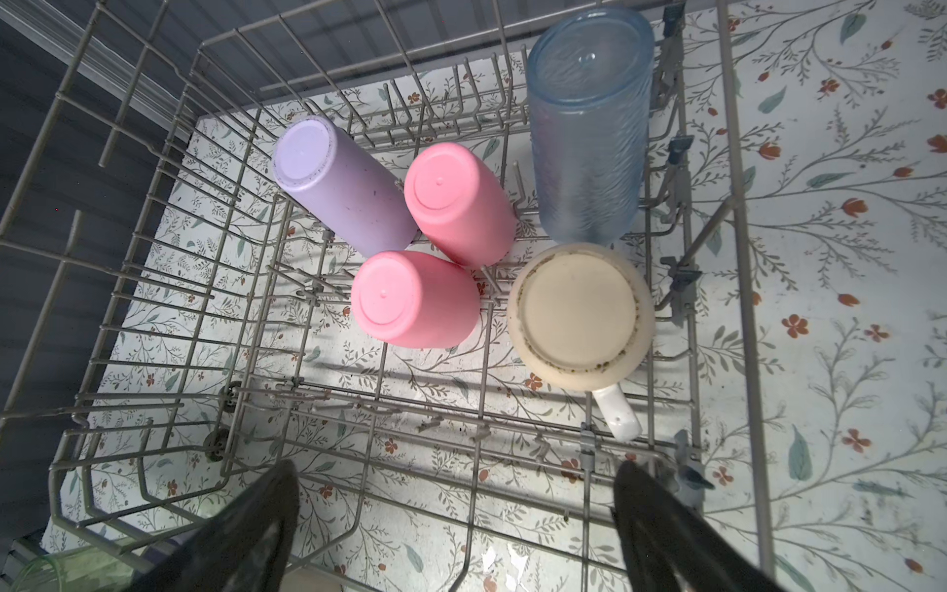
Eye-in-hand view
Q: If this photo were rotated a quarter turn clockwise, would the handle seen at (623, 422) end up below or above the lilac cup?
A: Below.
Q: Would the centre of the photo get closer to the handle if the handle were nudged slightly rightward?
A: No.
